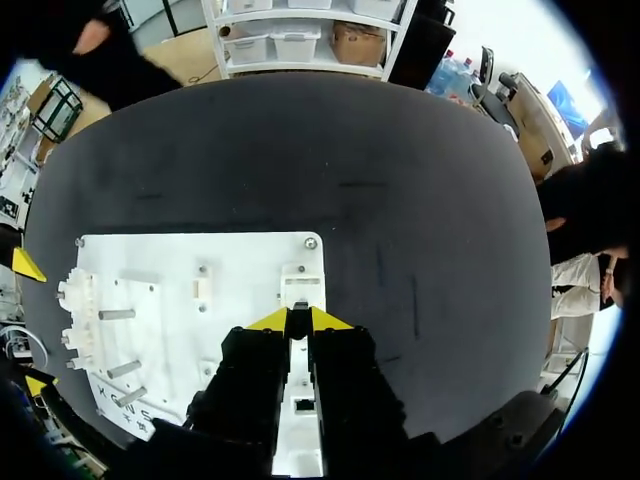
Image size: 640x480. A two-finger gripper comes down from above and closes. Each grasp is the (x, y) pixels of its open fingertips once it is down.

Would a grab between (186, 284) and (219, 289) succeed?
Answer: Yes

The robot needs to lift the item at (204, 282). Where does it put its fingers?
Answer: [[184, 286], [222, 290]]

